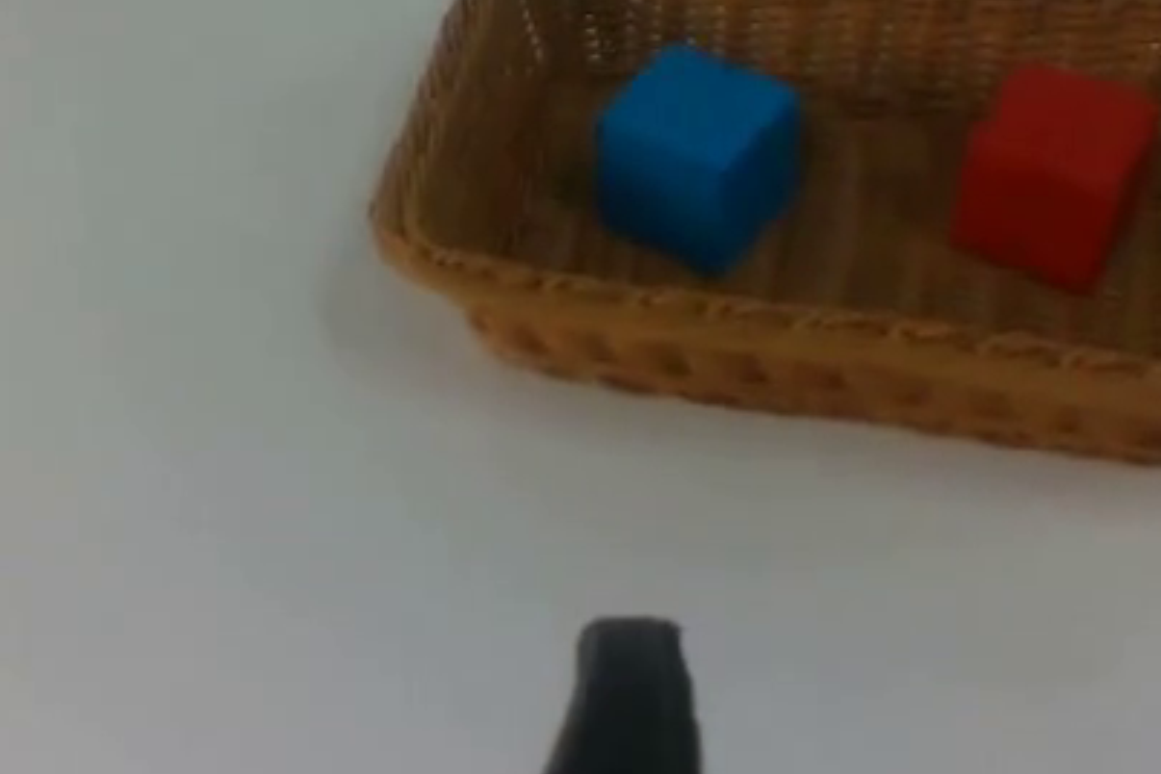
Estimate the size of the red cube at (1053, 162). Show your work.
True size: about 6.8 cm
Edges: (1011, 268), (1088, 75)
Apparent size = sqrt((1088 - 1011)^2 + (268 - 75)^2) = 208 px
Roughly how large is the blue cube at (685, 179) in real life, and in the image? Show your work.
True size: about 6.7 cm
Edges: (654, 246), (740, 66)
Apparent size = sqrt((740 - 654)^2 + (246 - 66)^2) = 199 px
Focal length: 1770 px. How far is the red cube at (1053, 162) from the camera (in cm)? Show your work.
Depth = focal length * true size / apparent size = 1770 * 6.8 / 208 = 57.9 cm
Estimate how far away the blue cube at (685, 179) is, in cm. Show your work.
Depth = focal length * true size / apparent size = 1770 * 6.7 / 199 = 59.6 cm
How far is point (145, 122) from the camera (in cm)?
69.0
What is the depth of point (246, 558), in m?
0.54
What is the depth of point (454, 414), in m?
0.58
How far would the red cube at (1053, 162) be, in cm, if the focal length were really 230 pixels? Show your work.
Depth = focal length * true size / apparent size = 230 * 6.8 / 208 = 7.5 cm
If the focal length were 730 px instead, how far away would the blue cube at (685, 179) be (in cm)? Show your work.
Depth = focal length * true size / apparent size = 730 * 6.7 / 199 = 24.6 cm
